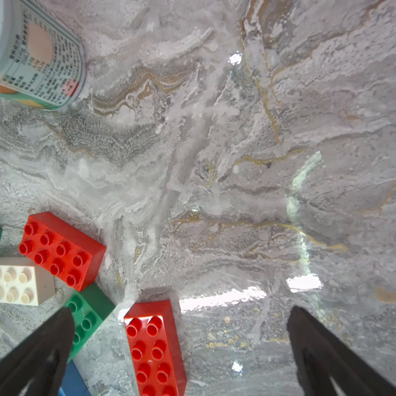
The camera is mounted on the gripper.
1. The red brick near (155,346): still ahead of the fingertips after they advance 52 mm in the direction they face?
No
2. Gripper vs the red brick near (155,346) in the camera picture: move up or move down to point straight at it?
Down
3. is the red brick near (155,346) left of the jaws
Yes
